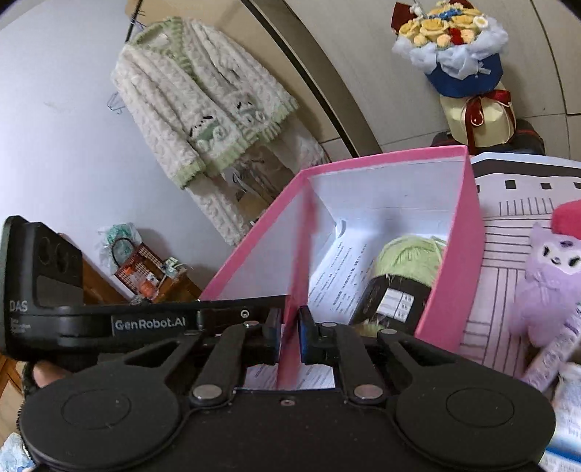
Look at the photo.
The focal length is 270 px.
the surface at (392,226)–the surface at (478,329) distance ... 6.3 inches.
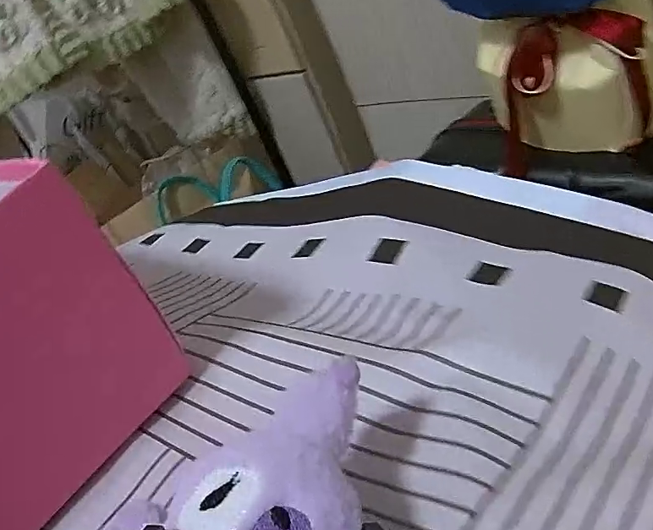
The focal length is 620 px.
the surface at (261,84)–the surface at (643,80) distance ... 32.9 inches.
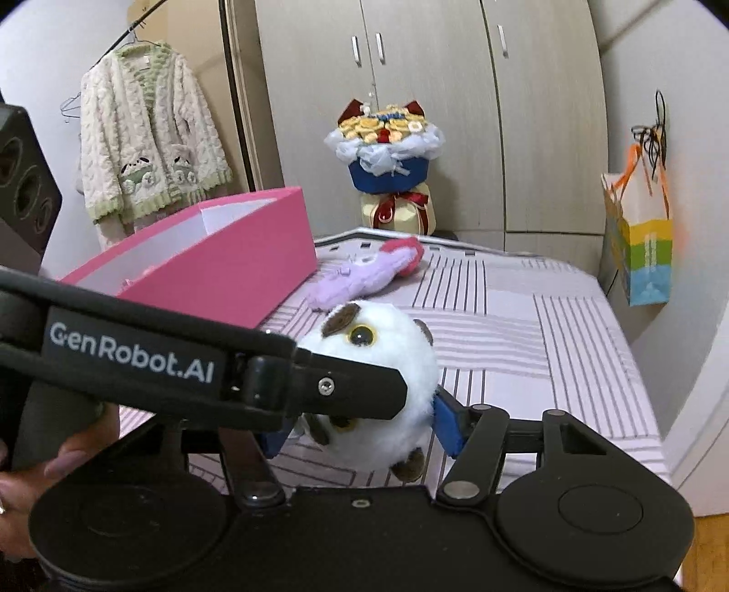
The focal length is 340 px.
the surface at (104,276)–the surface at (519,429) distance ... 17.8 inches.
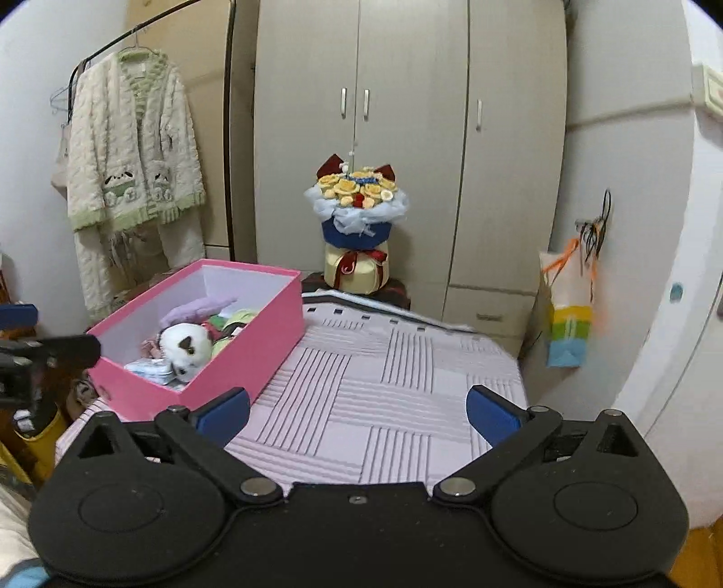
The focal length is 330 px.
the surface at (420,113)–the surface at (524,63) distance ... 16.3 inches.
